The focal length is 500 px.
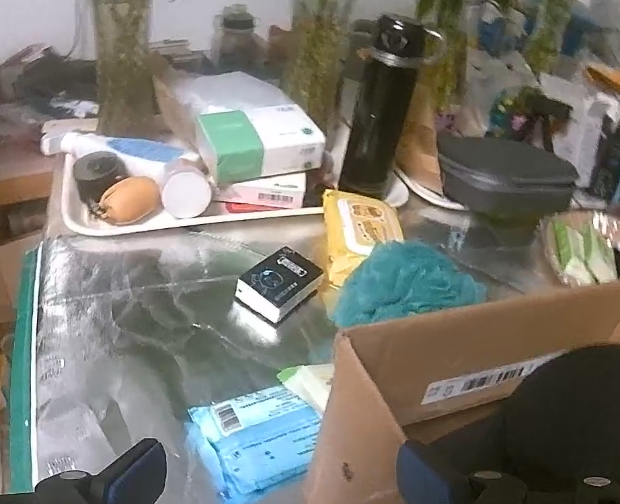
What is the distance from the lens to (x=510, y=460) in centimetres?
25.5

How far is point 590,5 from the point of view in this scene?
1.25 metres

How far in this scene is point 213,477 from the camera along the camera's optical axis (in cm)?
31.6

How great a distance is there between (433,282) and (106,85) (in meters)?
0.47

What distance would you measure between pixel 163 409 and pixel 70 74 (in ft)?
2.25

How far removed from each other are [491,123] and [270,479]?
2.329 ft

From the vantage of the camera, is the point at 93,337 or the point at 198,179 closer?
the point at 93,337

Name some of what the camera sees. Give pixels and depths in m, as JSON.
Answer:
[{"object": "shiny table", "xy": [152, 317], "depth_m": 0.429}, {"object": "blue soft pack", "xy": [253, 445], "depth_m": 0.326}, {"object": "cardboard box", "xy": [405, 368], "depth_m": 0.247}]

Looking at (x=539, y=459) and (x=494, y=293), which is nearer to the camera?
(x=539, y=459)

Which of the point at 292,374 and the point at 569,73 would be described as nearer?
the point at 292,374

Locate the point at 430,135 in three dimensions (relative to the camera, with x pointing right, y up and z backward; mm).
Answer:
(156, 154, -628)

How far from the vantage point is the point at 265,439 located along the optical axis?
0.33 meters

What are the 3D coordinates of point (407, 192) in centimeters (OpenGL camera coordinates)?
(13.4, 8.4, -68.1)

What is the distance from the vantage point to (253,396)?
0.36m

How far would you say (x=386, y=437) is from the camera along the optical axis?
0.602 feet

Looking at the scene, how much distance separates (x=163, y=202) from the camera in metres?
0.51

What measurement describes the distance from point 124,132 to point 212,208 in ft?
0.57

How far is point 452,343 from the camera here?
0.25 metres
